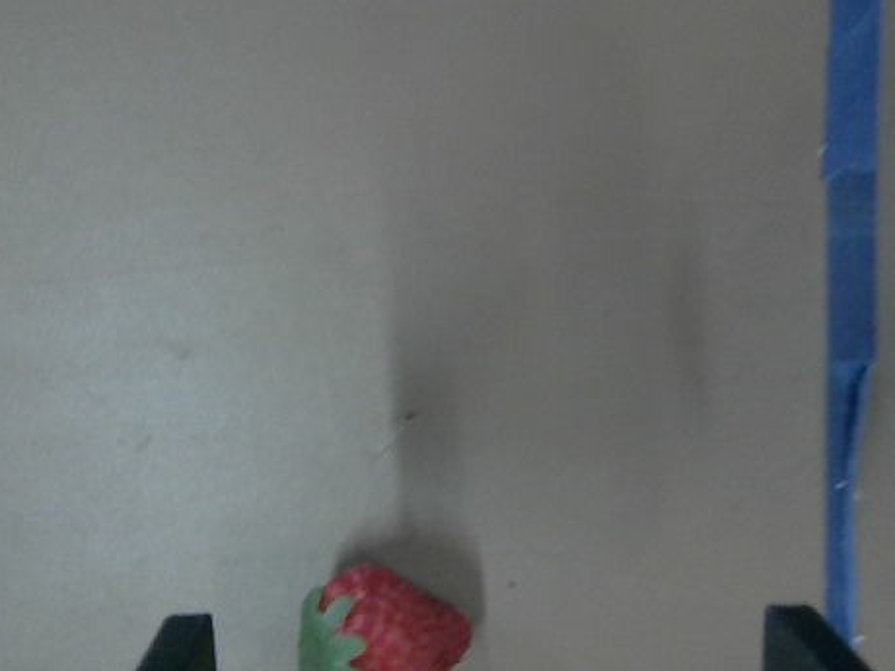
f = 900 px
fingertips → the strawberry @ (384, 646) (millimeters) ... 28
